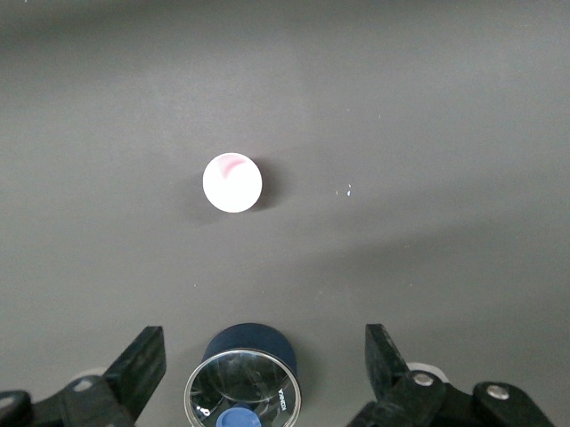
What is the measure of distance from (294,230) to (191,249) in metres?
0.163

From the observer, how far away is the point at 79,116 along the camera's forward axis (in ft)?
1.631

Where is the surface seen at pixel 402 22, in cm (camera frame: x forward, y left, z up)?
(47.4, -15.8, 27.0)

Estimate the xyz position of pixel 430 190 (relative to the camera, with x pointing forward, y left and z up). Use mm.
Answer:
(523, -217, 40)

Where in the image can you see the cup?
(232, 184)

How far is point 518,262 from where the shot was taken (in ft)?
1.796

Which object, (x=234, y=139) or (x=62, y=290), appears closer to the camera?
(x=234, y=139)

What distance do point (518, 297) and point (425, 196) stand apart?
0.780 feet

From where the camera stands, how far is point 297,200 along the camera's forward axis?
0.525 meters

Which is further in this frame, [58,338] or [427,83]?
[58,338]

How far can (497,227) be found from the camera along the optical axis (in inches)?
21.06

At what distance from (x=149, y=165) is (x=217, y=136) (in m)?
0.112

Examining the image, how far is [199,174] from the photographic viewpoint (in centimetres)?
51.6

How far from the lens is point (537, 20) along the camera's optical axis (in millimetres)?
474

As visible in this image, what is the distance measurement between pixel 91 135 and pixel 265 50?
0.927 feet

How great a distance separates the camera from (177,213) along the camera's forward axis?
527 mm

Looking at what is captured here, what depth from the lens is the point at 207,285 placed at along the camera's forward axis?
55.2 cm
